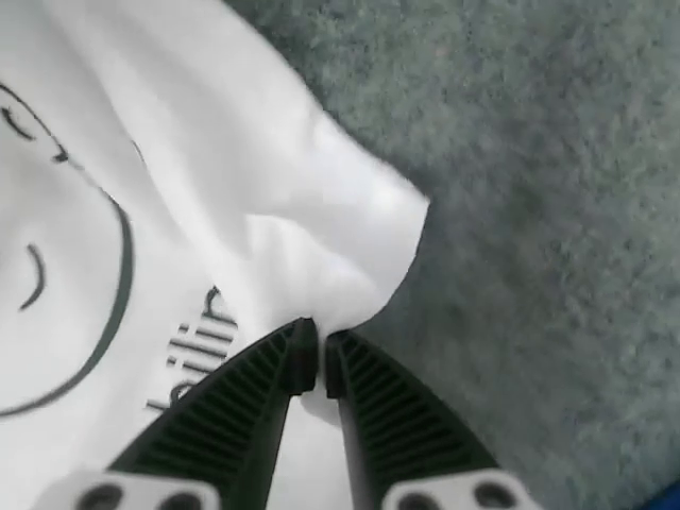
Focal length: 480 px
The image puts point 550,268 at a depth of 18.4 cm.
distance from point 193,201 to point 96,438 is roughly 7.6 cm
The depth of point 295,274 is 14.1 cm.
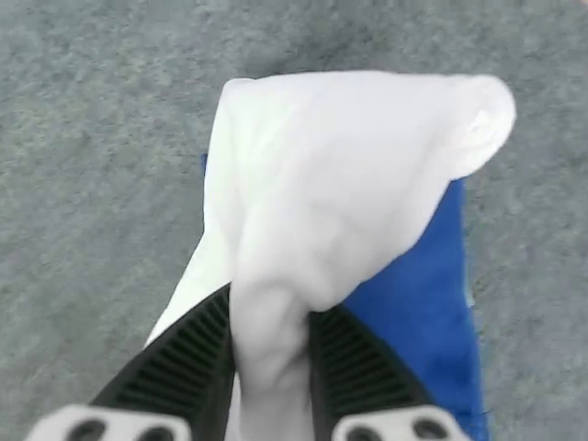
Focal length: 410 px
The image puts point 361,306 at a depth of 21.5 cm.
distance from point 361,306 to point 256,43 is roughly 17.6 cm
The depth of point 412,351 is 21.6 cm.
